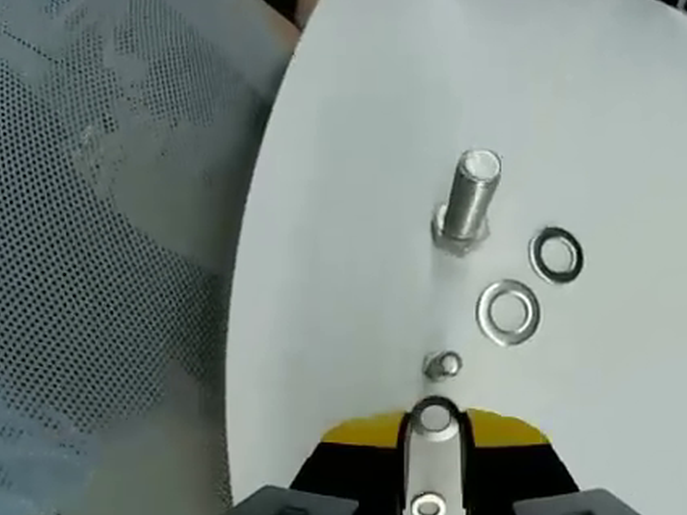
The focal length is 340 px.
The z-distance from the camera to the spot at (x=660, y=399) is 0.13 metres.
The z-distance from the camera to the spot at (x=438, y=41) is 0.25 metres.
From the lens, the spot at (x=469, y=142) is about 0.21 metres away.
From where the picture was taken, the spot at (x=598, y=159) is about 0.19 metres away.
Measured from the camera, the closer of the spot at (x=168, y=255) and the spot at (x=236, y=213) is the spot at (x=168, y=255).
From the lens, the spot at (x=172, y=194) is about 0.21 metres away.
